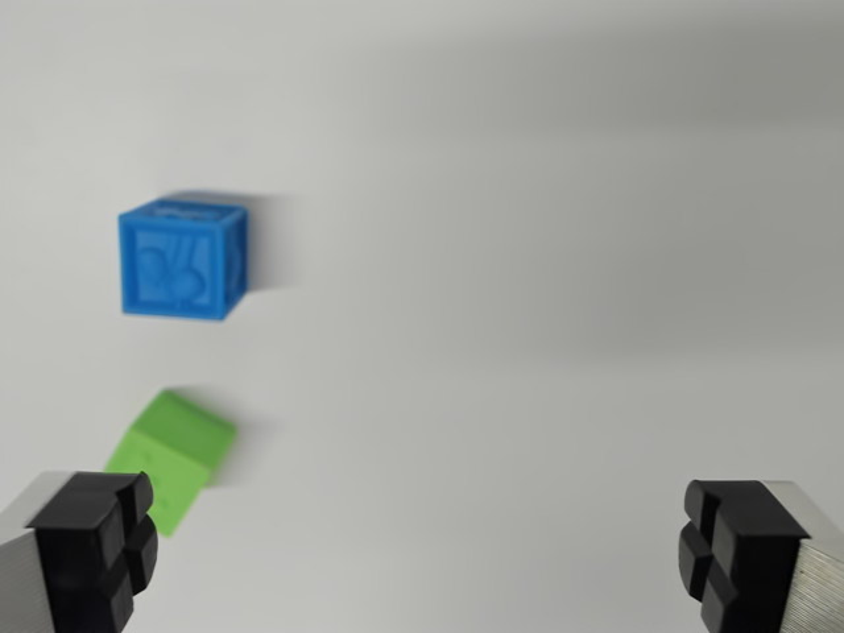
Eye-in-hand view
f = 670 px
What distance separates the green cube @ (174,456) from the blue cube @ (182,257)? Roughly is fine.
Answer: 12 centimetres.
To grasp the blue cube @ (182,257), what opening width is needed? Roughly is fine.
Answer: 7 centimetres.
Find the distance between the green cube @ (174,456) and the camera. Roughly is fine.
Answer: 39 centimetres.
